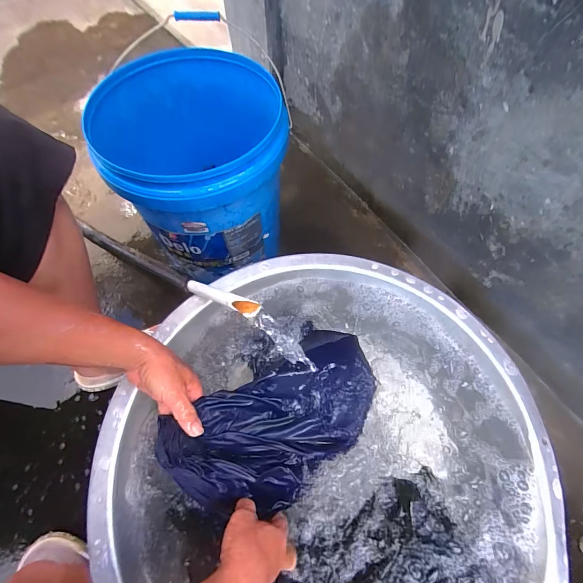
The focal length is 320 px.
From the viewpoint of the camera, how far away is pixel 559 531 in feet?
1.415

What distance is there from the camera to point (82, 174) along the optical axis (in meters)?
0.938

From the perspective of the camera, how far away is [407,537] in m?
0.434

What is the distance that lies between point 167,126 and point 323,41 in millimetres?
379

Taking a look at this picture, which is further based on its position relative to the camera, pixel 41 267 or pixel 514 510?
pixel 514 510

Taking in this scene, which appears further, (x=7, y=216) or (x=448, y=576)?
(x=448, y=576)

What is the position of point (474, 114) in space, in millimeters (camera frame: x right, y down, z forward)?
(291, -282, 516)

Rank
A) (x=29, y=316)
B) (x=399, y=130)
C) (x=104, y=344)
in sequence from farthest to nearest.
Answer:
(x=399, y=130) > (x=104, y=344) > (x=29, y=316)

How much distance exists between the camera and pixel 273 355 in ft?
1.861

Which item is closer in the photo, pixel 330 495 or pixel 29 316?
pixel 29 316

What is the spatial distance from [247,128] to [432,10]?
1.168 ft

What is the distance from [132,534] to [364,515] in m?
0.326

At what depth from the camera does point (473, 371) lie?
543mm

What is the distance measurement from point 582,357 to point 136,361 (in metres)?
0.747

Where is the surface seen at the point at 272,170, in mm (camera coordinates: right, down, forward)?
(-30, -190, 513)

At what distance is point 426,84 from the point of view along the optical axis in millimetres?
557

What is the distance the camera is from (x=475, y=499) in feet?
1.501

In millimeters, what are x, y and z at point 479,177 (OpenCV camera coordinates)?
(330, -200, 569)

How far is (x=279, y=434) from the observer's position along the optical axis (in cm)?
48.9

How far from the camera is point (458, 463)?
479 mm

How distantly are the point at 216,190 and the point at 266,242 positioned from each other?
23.4 centimetres

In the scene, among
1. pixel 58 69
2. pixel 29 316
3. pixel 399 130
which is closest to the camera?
pixel 29 316

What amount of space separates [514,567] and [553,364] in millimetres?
405
